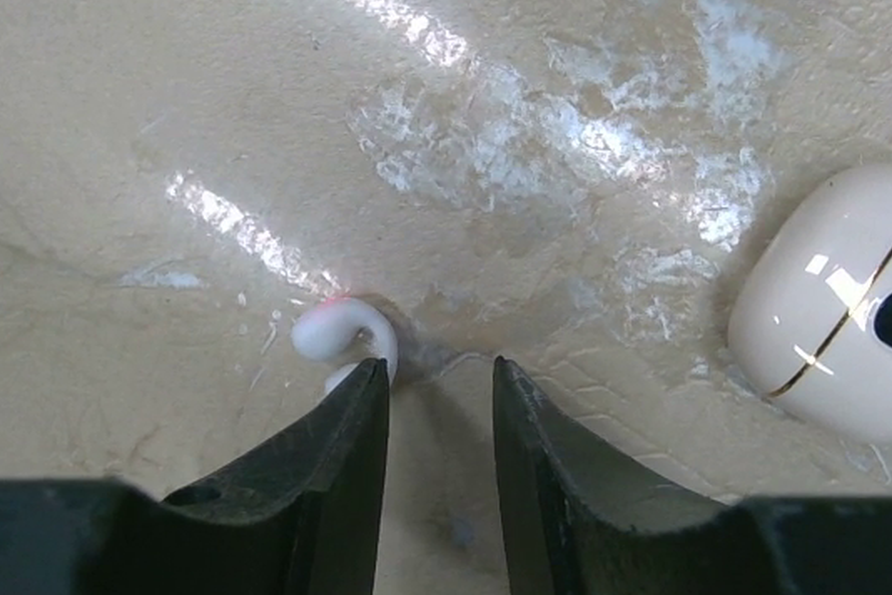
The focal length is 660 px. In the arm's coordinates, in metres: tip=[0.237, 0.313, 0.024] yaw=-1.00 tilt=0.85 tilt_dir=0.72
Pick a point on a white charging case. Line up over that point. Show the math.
White charging case: pixel (849, 316)
Spot straight below the gripper: (447, 365)
Gap right in the image ≈ 0.082 m
Gap up in the image ≈ 0.015 m
Image right, in the arm's axes = (cos(yaw), sin(yaw)) = (cos(-1.00), sin(-1.00)) = (0.540, -0.841)
Image up, in the arm's axes = (-sin(yaw), cos(yaw)) = (0.841, 0.540)
Move = gap right × image right + gap up × image up = 0.082 × (0.540, -0.841) + 0.015 × (0.841, 0.540) = (0.057, -0.061) m
Target = tip + move = (0.237, 0.313) + (0.057, -0.061) = (0.294, 0.252) m
Length of the move = √(0.057² + (-0.061)²) = 0.083 m
Lined up to begin with (within 0.02 m)? 0.083 ≥ 0.02, so no
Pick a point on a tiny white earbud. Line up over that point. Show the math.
Tiny white earbud: pixel (333, 325)
Spot straight below the gripper: (447, 365)
Gap right in the image ≈ -0.027 m
Gap up in the image ≈ 0.010 m
Image right, in the arm's axes = (cos(yaw), sin(yaw)) = (cos(-1.00), sin(-1.00)) = (0.540, -0.841)
Image up, in the arm's axes = (-sin(yaw), cos(yaw)) = (0.841, 0.540)
Move = gap right × image right + gap up × image up = -0.027 × (0.540, -0.841) + 0.010 × (0.841, 0.540) = (-0.006, 0.028) m
Target = tip + move = (0.237, 0.313) + (-0.006, 0.028) = (0.231, 0.341) m
Length of the move = √((-0.006)² + 0.028²) = 0.029 m
Lined up to begin with (within 0.02 m)? 0.029 ≥ 0.02, so no
